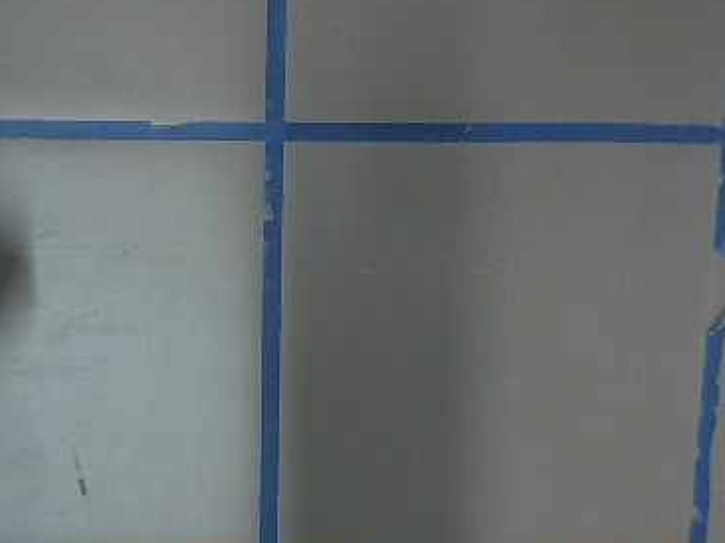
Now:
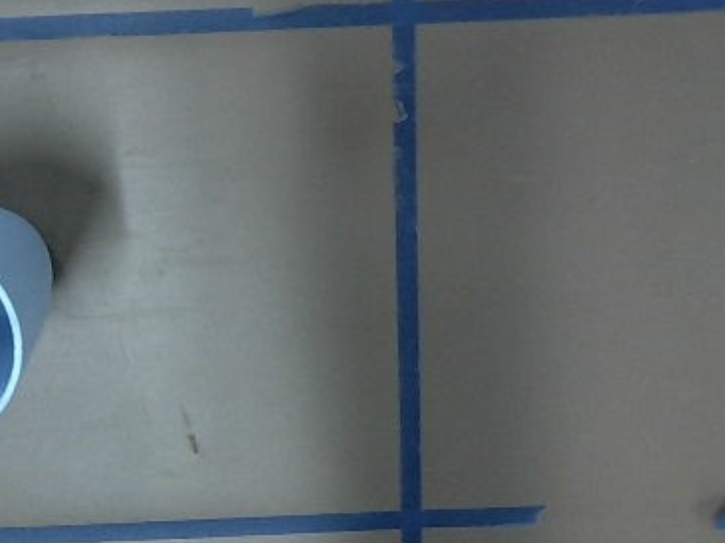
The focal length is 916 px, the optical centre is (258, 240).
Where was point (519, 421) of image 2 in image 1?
[363, 479]
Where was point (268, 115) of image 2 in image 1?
[158, 210]
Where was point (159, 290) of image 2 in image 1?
[60, 351]
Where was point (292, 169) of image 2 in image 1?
[176, 255]
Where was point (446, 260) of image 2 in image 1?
[303, 338]
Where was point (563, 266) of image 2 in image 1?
[400, 348]
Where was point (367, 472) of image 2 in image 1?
[232, 519]
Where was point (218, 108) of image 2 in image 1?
[118, 201]
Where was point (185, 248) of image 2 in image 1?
[84, 317]
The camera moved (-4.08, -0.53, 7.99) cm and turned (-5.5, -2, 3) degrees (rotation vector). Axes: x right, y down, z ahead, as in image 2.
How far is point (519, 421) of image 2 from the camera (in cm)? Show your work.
In image 1: (363, 479)
Lens distortion: small
With the camera's turn undone = (363, 479) rotated by (5.5, 2, -3) degrees = (403, 382)
Disparity in x = 403 − 519 = -116 px
Pixels from centre = 403 − 258 = 145 px
Depth = (focal length × move right − pixels from centre × move ahead) ÷ disparity = (916 × (-4.08) − 145 × 7.99) ÷ (-116) = (-3737.28 − 1158.55) ÷ (-116) = -4895.83 ÷ (-116) = 42.2 cm
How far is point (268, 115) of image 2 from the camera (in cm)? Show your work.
In image 1: (158, 210)
Lens distortion: small
With the camera's turn undone = (158, 210) rotated by (5.5, 2, -3) degrees = (186, 126)
Disparity in x = 186 − 268 = -82 px
Pixels from centre = 186 − 258 = -72 px
Depth = (focal length × move right − pixels from centre × move ahead) ÷ disparity = (916 × (-4.08) − (-72) × 7.99) ÷ (-82) = (-3737.28 − (-575.28)) ÷ (-82) = -3162 ÷ (-82) = 38.6 cm
